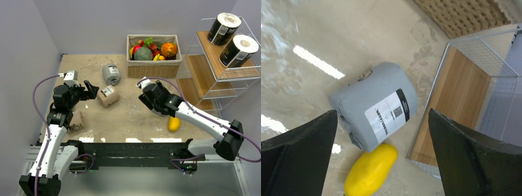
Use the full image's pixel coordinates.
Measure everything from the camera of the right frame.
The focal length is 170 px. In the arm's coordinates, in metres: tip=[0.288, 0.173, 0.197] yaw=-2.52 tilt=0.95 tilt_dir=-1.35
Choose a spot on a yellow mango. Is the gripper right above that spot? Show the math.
Yellow mango: pixel (372, 173)
Where the gripper would land: (348, 103)
Error right in the image: about 0.054 m
Error up in the image: about -0.130 m
Image right, in the arm's axes = (cos(yaw), sin(yaw)) = (cos(-2.52), sin(-2.52)) = (-0.813, -0.582)
Image up, in the arm's axes = (-sin(yaw), cos(yaw)) = (0.582, -0.813)
Move = error right * image right + error up * image up = 0.054 * (-0.813, -0.582) + (-0.130) * (0.582, -0.813) = (-0.120, 0.074) m
Target = tip + move = (0.288, 0.173) + (-0.120, 0.074) = (0.168, 0.247) m
Distance to move = sqrt((-0.120)^2 + 0.074^2) = 0.141 m
Lined up (within 0.02 m)? 0.141 >= 0.02, so no
